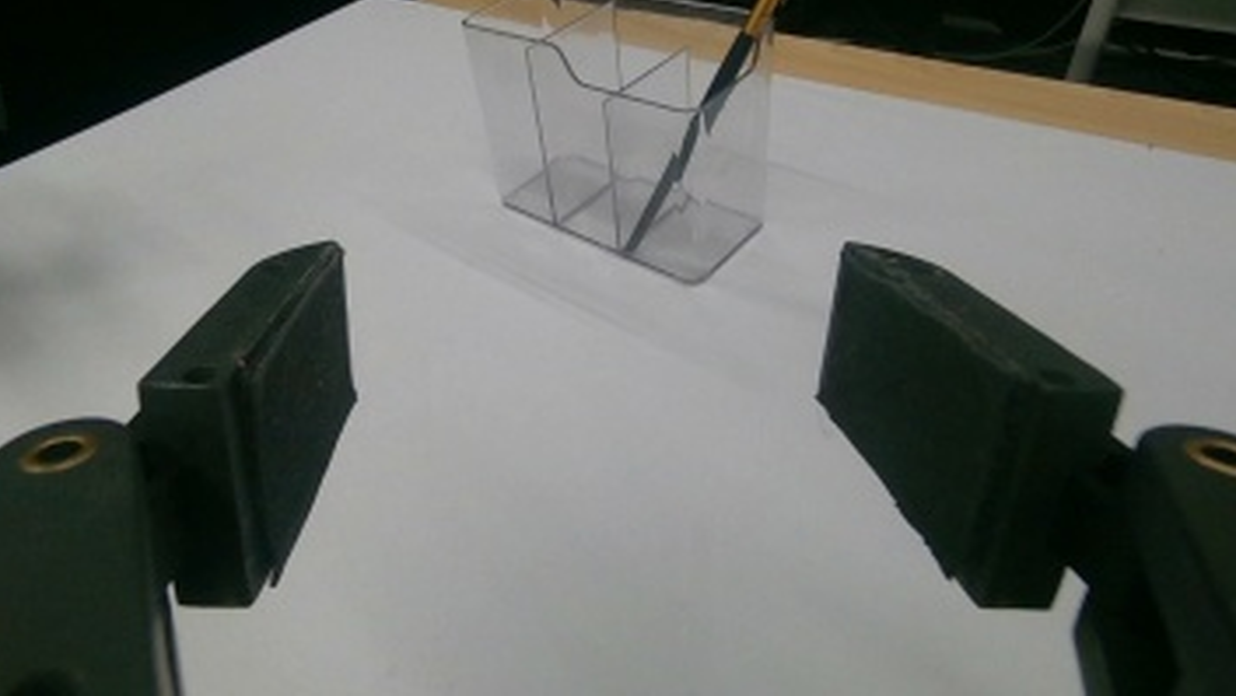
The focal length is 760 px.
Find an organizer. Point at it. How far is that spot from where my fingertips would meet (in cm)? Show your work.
Where the fingertips would meet: at (587, 320), depth ~ 11.2 cm
Organizer: at (628, 124), depth ~ 30.7 cm
Ahead = object depth - fingertip depth = 30.7 - 11.2 = 19.5 cm
Right of the fingertips ~ 3.2 cm
Down from the fingertips ~ -6.8 cm
Distance = sqrt(ahead**2 + right**2 + down**2) = sqrt(19.5**2 + 3.2**2 + (-6.8)**2) = 20.9 cm
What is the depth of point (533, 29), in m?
0.374
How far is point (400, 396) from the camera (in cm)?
31.4
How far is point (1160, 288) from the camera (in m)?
0.296
